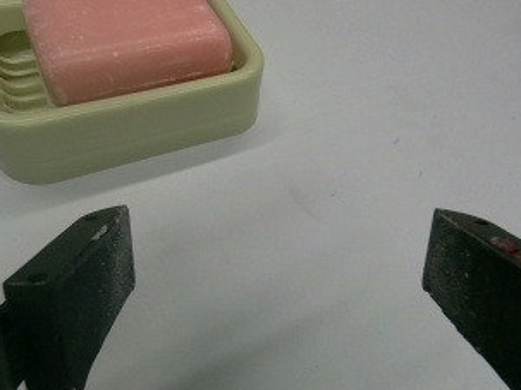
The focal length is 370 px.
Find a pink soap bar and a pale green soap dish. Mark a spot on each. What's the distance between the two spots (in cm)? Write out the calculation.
Pink soap bar: at (117, 47), depth: about 14.3 cm
Pale green soap dish: at (54, 143), depth: about 14.4 cm
Offset in the image plane: about 4.5 cm
Depth offset = 14.4 - 14.3 = 0.1 cm
Straight-line distance = sqrt(offset in the image plane^2 + depth offset^2) = sqrt(4.5^2 + 0.1^2) = 4.5 cm
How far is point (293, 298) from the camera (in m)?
0.146
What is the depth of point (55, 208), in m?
0.153
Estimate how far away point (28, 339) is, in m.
0.064
